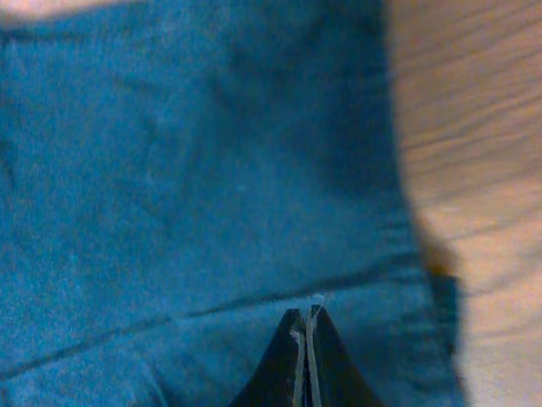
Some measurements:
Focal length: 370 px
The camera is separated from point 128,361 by 7.4 inches.
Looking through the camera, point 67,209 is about 7.2 inches away.
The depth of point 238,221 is 6.5 inches.
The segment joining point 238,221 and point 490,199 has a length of 4.2 inches.
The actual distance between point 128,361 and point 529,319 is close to 7.3 inches.
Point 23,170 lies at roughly 7.3 inches from the camera.
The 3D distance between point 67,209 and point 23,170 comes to 1.1 inches.
